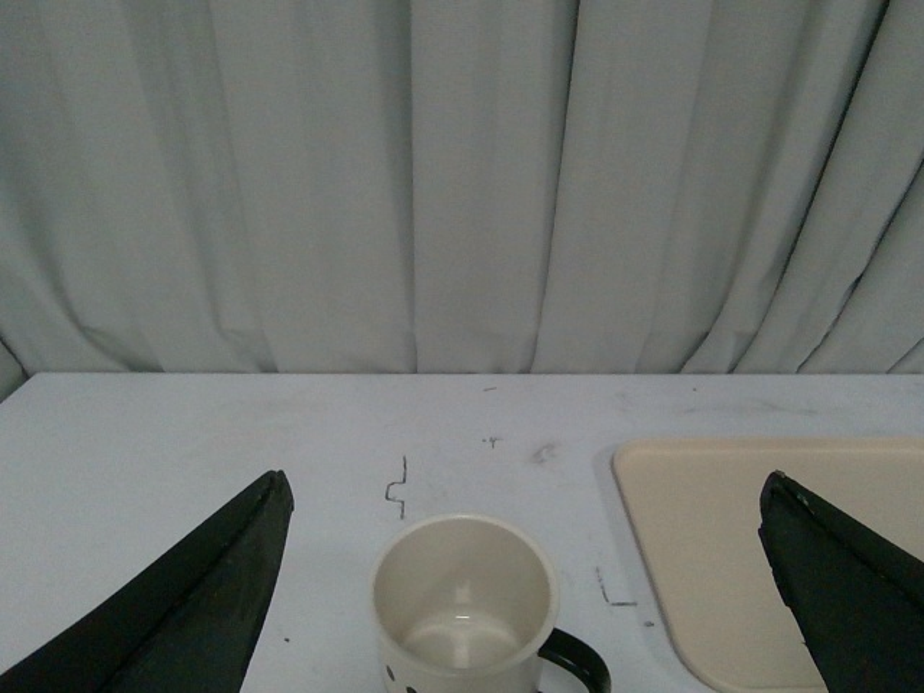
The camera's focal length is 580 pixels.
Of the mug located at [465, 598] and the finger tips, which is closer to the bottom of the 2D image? The mug located at [465, 598]
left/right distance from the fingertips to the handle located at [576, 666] 4.5 centimetres to the right
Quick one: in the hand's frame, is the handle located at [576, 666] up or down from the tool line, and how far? 19.0 centimetres down
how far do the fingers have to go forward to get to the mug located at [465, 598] About 15.8 centimetres
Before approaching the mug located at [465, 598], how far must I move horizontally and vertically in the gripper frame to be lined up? 0.6 centimetres to the left, 24.2 centimetres down
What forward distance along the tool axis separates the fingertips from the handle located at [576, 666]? About 8.1 centimetres
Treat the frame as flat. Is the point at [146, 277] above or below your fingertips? Above
